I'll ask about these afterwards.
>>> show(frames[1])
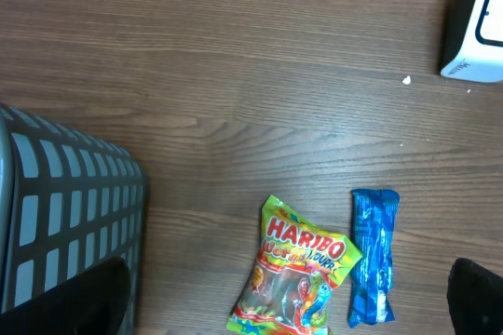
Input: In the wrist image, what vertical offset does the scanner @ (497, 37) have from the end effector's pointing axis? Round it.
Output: Up: 0.06 m
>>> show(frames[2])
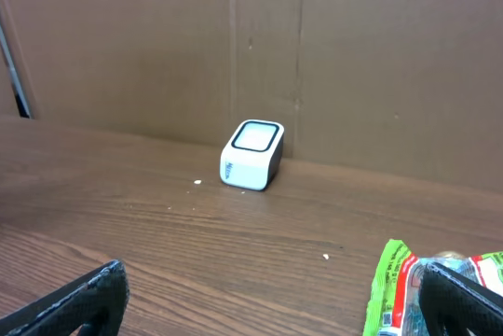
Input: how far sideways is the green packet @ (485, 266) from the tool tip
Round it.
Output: Right: 0.18 m
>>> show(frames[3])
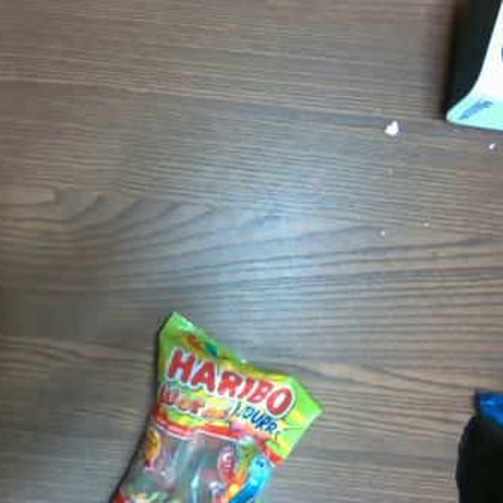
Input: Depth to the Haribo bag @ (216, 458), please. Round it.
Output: 0.38 m
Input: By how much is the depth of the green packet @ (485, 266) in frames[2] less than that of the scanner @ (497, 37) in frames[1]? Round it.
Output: 0.09 m
